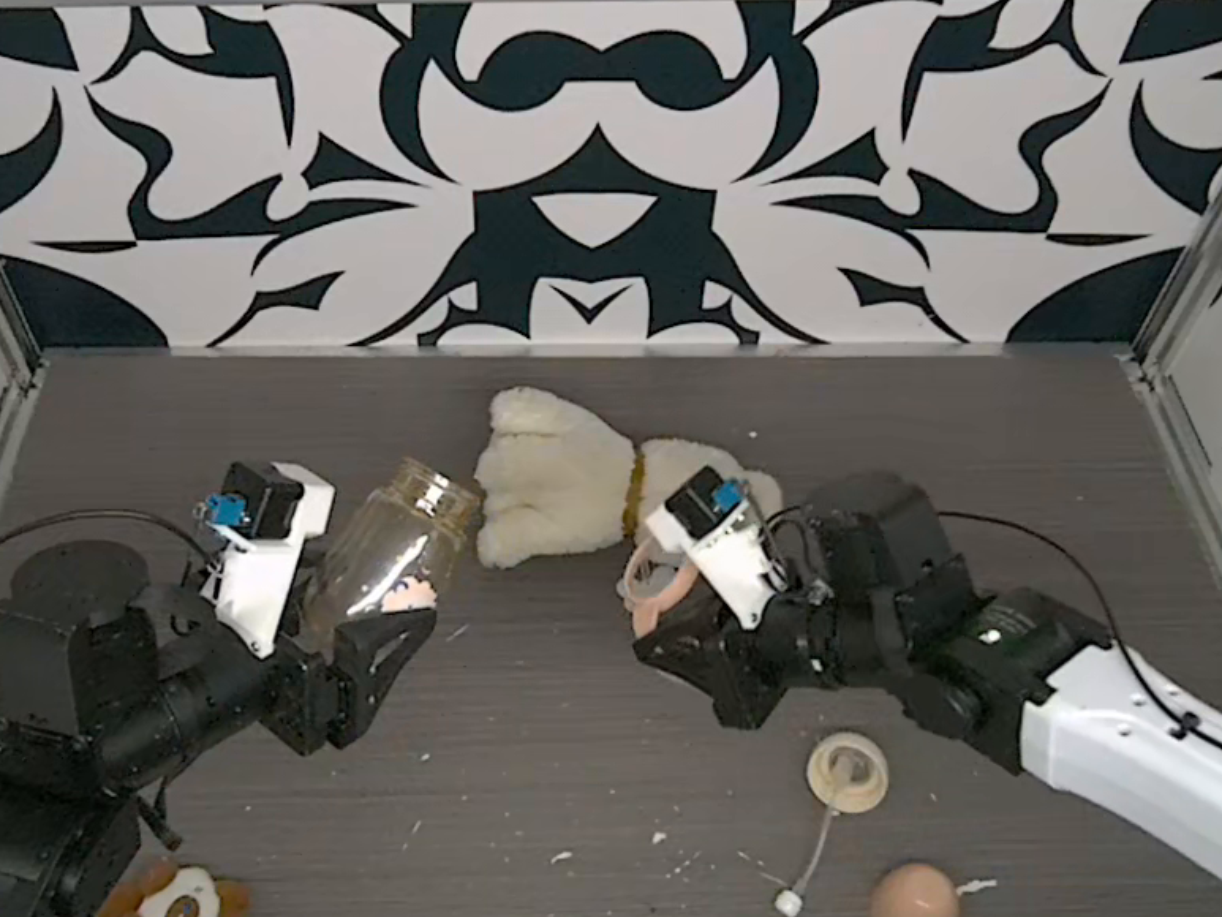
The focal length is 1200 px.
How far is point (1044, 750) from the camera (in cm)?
56.0
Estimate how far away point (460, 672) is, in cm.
100.8
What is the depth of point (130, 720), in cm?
55.5
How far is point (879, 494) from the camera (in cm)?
62.7
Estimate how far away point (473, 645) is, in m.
1.022
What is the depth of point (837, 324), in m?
1.241
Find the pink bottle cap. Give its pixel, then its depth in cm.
(914, 909), 84.1 cm
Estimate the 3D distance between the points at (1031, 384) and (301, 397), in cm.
75.6
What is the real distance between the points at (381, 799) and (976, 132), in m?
0.782
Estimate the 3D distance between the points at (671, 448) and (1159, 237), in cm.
54.1
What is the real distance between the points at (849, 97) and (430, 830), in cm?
71.8
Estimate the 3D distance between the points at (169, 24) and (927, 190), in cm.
69.7
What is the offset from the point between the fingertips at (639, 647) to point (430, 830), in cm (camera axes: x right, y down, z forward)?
-14.9, 15.8, 12.4
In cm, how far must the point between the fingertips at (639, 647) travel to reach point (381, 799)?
28.0
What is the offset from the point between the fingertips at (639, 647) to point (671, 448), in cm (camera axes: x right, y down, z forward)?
4.9, -13.7, 25.5
